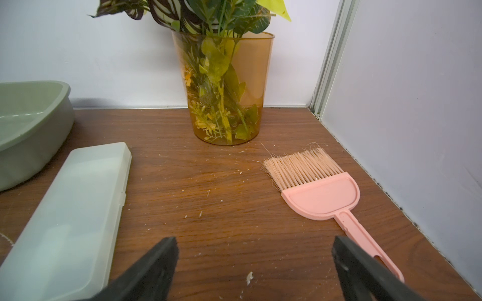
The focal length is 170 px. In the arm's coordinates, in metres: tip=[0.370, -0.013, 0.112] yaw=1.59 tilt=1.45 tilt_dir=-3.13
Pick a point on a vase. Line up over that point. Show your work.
Vase: pixel (224, 91)
Going straight down, the gripper lands: below the picture
Error right in the picture: about -0.039 m
Error up in the picture: about 0.226 m
Picture right, in the arm's axes = (cos(yaw), sin(yaw)) = (cos(1.59), sin(1.59)) = (-0.019, 1.000)
Picture up, in the arm's axes = (-sin(yaw), cos(yaw)) = (-1.000, -0.019)
Move = error right * picture right + error up * picture up = -0.039 * (-0.019, 1.000) + 0.226 * (-1.000, -0.019) = (-0.225, -0.043) m
Goal = tip + move = (0.370, -0.013) + (-0.225, -0.043) = (0.145, -0.056) m
Length of the move = sqrt((-0.225)^2 + (-0.043)^2) = 0.229 m
Already lined up (within 0.02 m)? 0.229 >= 0.02, so no
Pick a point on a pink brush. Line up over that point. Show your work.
Pink brush: pixel (320, 198)
Going straight down, the gripper lands: below the picture
Error right in the picture: about 0.104 m
Error up in the picture: about 0.110 m
Picture right, in the arm's axes = (cos(yaw), sin(yaw)) = (cos(1.59), sin(1.59)) = (-0.019, 1.000)
Picture up, in the arm's axes = (-sin(yaw), cos(yaw)) = (-1.000, -0.019)
Move = error right * picture right + error up * picture up = 0.104 * (-0.019, 1.000) + 0.110 * (-1.000, -0.019) = (-0.112, 0.102) m
Goal = tip + move = (0.370, -0.013) + (-0.112, 0.102) = (0.258, 0.089) m
Length of the move = sqrt((-0.112)^2 + 0.102^2) = 0.151 m
Already lined up (within 0.02 m)? 0.151 >= 0.02, so no
